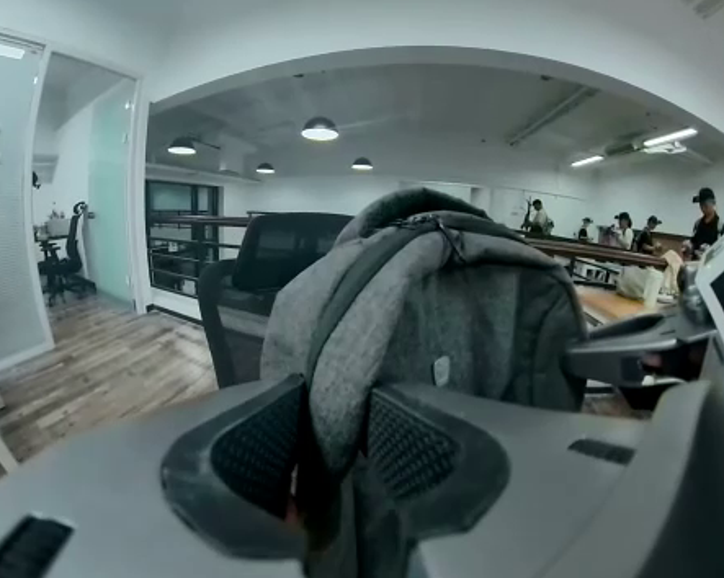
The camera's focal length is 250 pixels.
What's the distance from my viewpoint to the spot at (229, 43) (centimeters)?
~125.5cm

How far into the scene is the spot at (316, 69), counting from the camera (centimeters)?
~138.5cm

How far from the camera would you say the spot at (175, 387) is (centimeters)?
~128.2cm

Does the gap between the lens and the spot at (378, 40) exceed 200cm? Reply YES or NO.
NO

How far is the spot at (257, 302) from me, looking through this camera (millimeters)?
~535mm

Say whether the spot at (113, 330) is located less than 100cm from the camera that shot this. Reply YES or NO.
NO

